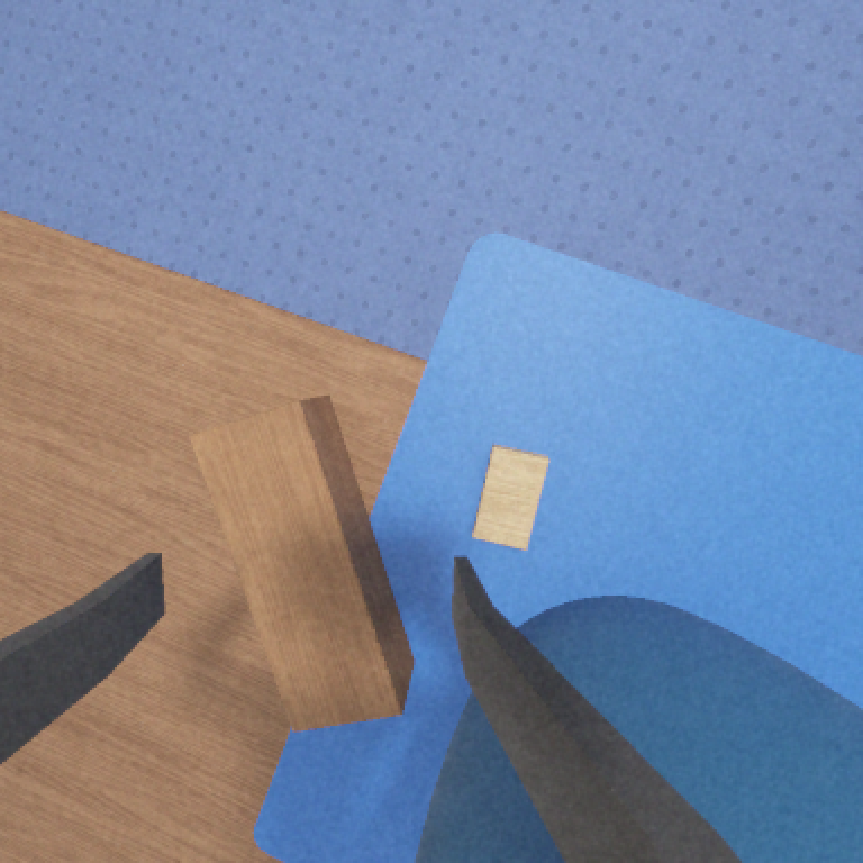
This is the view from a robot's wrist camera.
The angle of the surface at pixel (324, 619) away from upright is 90 deg.
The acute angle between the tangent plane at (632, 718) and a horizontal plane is 85 deg.
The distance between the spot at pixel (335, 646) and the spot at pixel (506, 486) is 5 inches.
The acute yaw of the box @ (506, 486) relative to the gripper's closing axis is 80 deg.
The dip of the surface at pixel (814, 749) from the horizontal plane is 85 deg.
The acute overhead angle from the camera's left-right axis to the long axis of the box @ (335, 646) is 73 deg.
